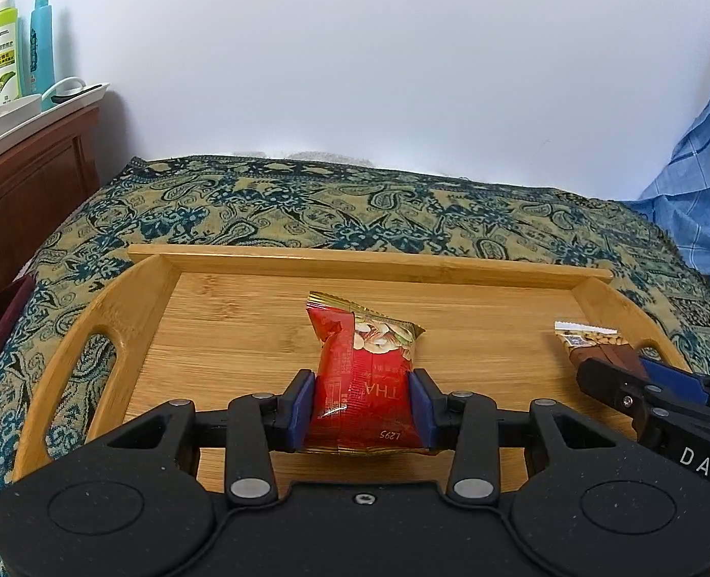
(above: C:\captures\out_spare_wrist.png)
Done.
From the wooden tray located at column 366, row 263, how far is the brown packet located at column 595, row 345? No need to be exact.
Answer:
Approximately 15 centimeters.
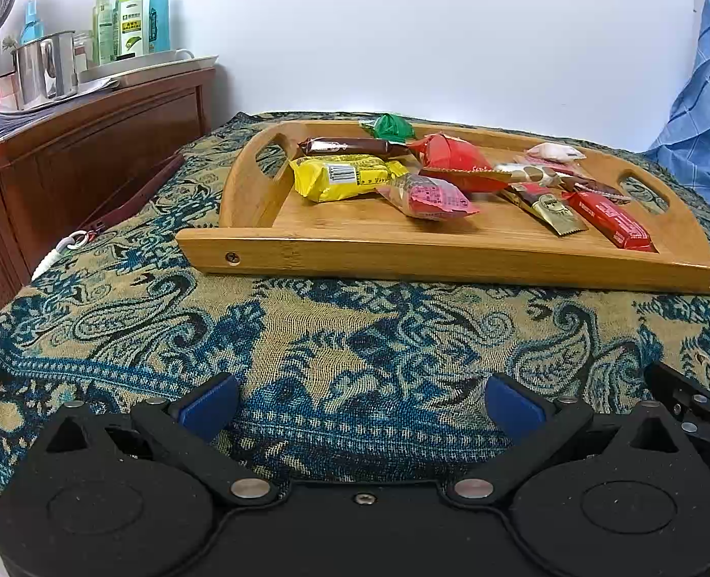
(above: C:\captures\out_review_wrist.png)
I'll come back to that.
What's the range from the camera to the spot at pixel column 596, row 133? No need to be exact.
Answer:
The depth is 63 centimeters.
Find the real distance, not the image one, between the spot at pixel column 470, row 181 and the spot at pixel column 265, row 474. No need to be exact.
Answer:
The distance is about 22 centimeters.
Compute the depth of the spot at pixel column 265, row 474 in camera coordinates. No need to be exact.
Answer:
Roughly 12 centimeters.
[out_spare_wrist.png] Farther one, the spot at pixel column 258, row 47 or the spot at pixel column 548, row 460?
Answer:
the spot at pixel column 258, row 47
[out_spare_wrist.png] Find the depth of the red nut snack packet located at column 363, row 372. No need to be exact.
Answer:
I'd estimate 15 centimeters.
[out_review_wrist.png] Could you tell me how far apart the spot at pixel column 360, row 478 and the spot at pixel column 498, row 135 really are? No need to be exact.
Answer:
That's roughly 38 centimeters.
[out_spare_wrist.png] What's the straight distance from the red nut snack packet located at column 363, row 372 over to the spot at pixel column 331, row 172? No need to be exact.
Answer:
It's about 35 centimeters.
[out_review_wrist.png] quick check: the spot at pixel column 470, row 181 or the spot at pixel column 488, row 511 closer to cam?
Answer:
It's the spot at pixel column 488, row 511.
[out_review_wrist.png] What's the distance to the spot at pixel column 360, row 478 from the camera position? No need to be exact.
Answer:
The spot at pixel column 360, row 478 sits about 12 centimeters away.
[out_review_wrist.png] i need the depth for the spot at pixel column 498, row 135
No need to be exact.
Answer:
37 centimeters or so.
